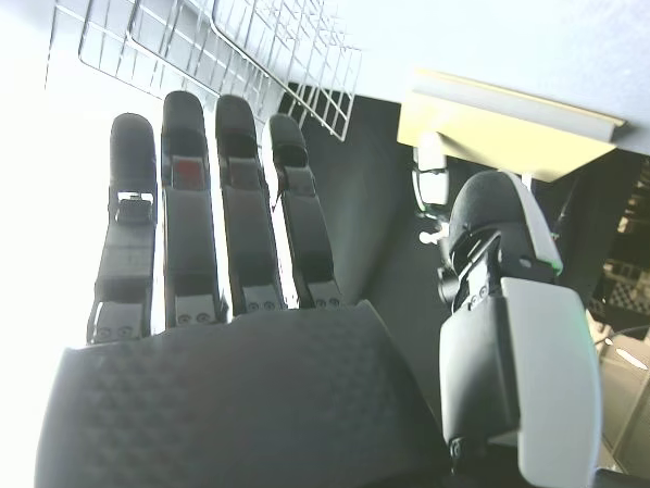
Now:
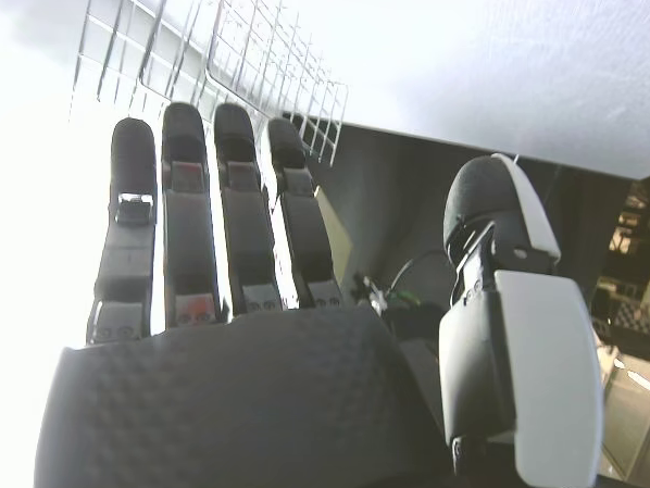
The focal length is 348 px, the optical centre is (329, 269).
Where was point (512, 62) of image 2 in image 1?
[561, 25]
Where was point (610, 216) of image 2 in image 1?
[619, 200]
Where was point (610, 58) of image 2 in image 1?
out of view
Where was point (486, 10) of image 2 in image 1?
out of view
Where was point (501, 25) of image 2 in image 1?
out of view
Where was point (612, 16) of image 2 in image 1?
out of view
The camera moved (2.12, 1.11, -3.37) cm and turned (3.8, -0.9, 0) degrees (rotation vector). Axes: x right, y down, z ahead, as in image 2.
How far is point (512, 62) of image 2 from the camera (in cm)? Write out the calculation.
Match in image 1: (561, 25)
Lens distortion: too large to triangulate
Depth by eye ~ 29.3 cm
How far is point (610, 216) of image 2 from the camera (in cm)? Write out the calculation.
Match in image 1: (619, 200)
Lens distortion: too large to triangulate
Depth by eye ~ 101.4 cm
